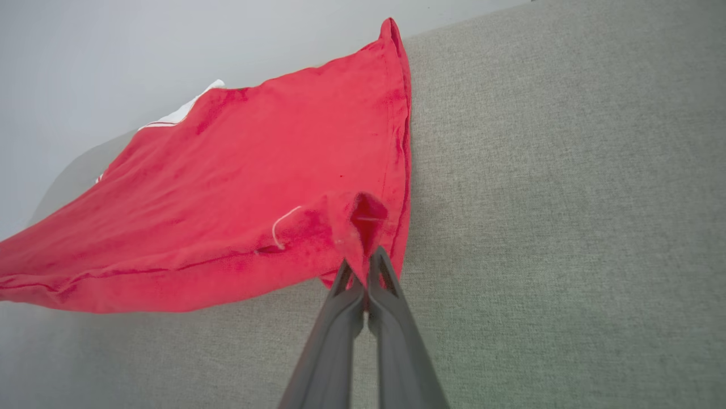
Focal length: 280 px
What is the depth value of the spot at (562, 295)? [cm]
The spot at (562, 295) has a depth from the camera of 14.9 centimeters.
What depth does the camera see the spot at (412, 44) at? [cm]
In this image, the depth of the spot at (412, 44) is roughly 30.7 centimeters.
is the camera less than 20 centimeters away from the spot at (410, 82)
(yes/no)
no
